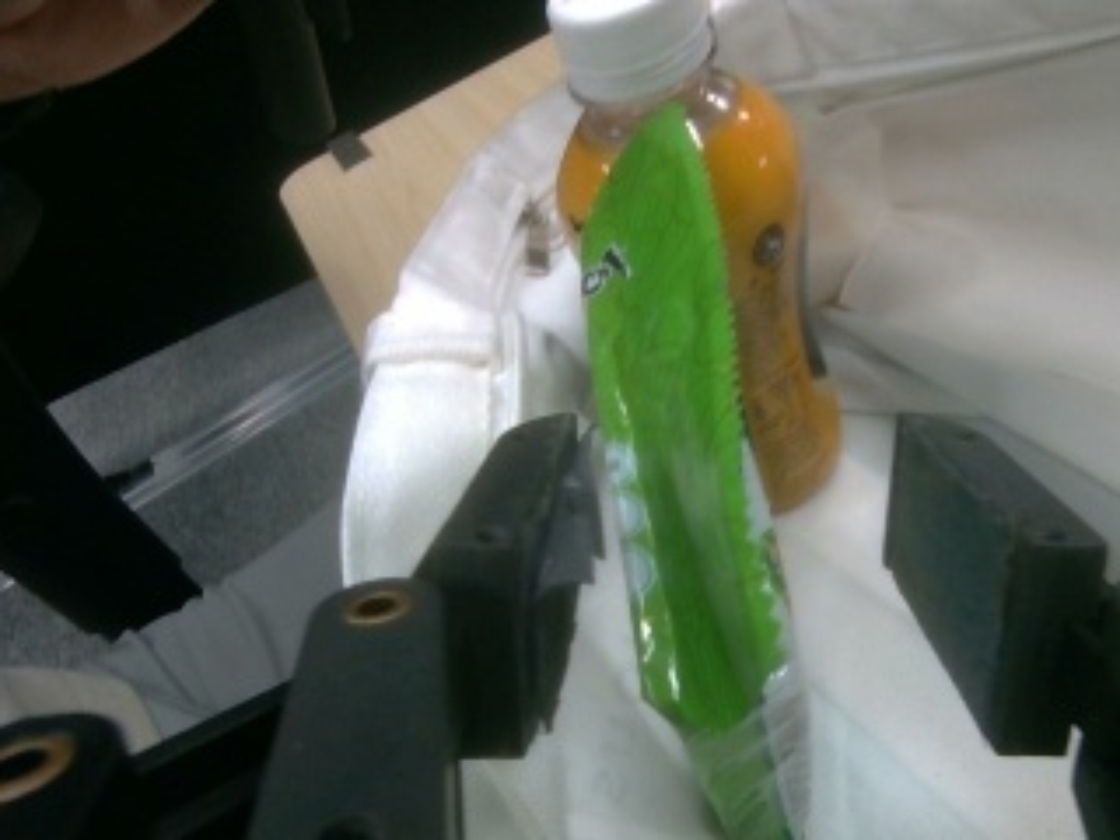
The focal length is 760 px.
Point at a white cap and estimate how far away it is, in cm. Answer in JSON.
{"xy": [635, 43], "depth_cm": 14.3}
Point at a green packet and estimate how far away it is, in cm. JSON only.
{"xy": [715, 684], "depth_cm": 9.0}
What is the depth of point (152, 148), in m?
1.197
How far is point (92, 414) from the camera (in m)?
1.540
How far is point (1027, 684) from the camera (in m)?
0.074
